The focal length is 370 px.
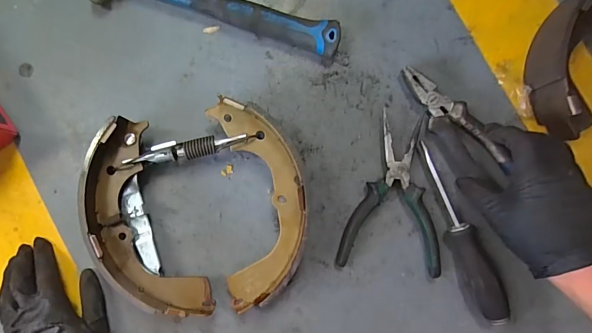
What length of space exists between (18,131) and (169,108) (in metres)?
0.192

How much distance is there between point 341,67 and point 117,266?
352 mm

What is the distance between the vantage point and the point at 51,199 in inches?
16.83

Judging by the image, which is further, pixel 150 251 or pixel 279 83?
pixel 279 83

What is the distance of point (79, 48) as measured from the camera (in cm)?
44.1

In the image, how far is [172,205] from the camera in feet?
1.443

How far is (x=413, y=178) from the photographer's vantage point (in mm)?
461

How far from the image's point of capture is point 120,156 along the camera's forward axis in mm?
412

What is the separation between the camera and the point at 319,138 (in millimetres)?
456

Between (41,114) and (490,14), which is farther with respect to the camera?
(490,14)

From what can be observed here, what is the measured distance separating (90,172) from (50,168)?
0.307 ft

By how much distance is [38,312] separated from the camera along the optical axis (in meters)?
0.374

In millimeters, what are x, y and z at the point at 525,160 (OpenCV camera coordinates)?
(220, -5, 390)

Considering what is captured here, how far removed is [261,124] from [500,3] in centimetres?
32.4

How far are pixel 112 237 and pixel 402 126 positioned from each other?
0.366 m

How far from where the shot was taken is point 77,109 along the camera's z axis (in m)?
0.438

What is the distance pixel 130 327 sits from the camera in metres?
0.426

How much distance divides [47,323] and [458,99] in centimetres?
52.9

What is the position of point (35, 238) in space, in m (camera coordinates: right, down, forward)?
(-0.320, 0.088, 0.418)

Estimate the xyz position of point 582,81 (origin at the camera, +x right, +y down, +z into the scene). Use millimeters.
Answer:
(328, -98, 475)

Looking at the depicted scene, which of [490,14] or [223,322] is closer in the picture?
[223,322]
